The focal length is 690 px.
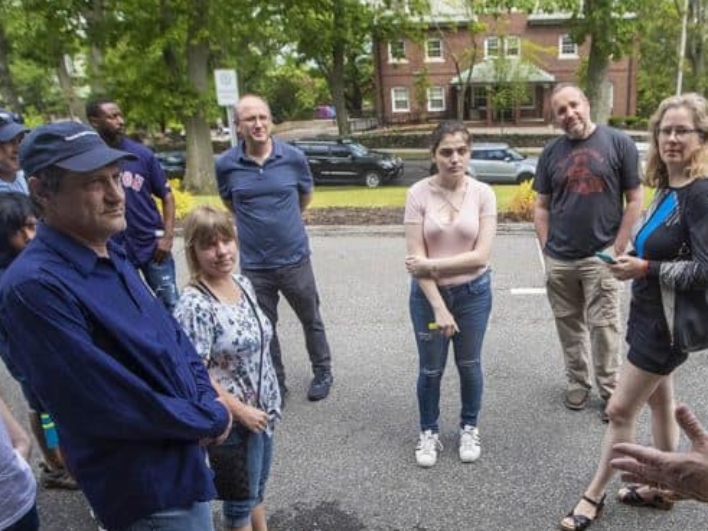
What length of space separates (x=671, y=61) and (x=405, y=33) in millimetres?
16030

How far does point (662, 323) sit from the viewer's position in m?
2.85

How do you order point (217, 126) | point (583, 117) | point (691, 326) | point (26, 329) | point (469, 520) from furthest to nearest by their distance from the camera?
point (217, 126)
point (583, 117)
point (469, 520)
point (691, 326)
point (26, 329)

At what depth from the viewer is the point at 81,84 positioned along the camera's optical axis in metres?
37.3

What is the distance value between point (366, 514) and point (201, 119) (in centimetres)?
1700

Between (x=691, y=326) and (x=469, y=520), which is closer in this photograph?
(x=691, y=326)

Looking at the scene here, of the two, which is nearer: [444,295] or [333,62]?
[444,295]

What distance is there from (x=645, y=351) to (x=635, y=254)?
0.55 m

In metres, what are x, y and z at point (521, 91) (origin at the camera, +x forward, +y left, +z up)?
(41.90, -10.35, 10.51)

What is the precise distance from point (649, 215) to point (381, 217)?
8688mm

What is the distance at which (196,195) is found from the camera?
730 inches

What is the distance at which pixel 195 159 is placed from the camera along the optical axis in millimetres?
19650

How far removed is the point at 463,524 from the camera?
3316mm

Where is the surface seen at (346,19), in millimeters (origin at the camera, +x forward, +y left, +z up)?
(25434, 21, 8474)

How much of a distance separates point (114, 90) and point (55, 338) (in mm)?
19011

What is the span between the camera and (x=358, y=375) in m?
5.43

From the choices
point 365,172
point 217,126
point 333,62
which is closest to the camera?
point 365,172

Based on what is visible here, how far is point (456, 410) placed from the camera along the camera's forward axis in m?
4.64

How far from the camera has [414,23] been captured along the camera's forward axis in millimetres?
30176

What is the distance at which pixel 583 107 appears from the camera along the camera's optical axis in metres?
4.07

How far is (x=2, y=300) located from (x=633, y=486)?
2829 millimetres

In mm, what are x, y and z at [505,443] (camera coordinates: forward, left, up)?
(4076, -941, -1104)

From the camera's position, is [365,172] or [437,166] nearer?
[437,166]
